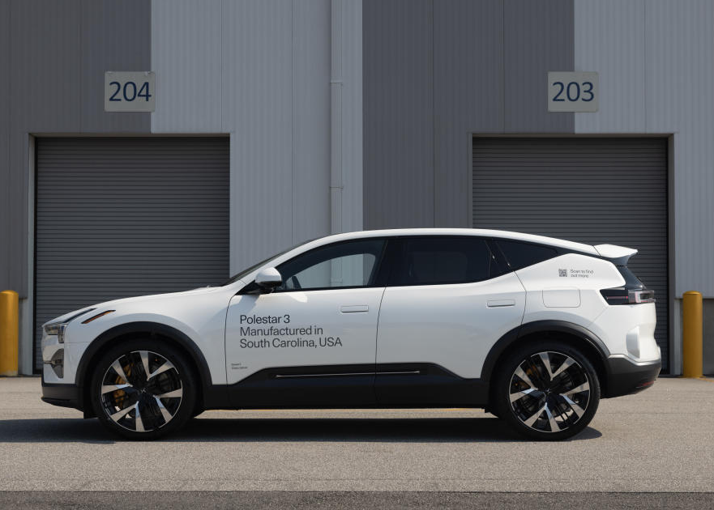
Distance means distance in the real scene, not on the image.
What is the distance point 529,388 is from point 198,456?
2.59m

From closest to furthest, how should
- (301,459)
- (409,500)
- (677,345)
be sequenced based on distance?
1. (409,500)
2. (301,459)
3. (677,345)

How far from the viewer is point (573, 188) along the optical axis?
1494cm

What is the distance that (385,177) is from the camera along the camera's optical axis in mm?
14437

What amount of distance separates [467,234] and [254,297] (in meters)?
1.83

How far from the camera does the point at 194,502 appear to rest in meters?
5.04

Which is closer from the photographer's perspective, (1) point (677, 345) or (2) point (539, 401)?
(2) point (539, 401)

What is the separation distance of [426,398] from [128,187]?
30.3ft

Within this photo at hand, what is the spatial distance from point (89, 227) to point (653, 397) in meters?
9.20

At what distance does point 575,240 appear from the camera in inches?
586

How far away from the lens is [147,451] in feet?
22.0

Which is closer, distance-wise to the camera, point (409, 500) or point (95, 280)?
point (409, 500)

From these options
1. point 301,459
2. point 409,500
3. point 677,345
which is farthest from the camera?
point 677,345

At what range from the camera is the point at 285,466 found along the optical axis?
6.08 meters

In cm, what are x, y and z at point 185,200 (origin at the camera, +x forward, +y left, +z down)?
(1492, 282, -90)

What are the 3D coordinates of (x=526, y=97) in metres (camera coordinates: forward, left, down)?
(14.53, -2.72, -2.53)

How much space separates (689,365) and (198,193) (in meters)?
8.24

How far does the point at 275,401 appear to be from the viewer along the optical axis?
23.3 ft

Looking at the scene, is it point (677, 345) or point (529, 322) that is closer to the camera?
point (529, 322)

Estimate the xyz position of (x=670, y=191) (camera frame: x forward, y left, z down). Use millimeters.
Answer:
(14669, -5077, -1030)

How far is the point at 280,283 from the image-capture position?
23.4ft

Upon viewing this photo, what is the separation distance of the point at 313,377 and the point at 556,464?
199cm

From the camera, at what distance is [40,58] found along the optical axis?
47.8 feet
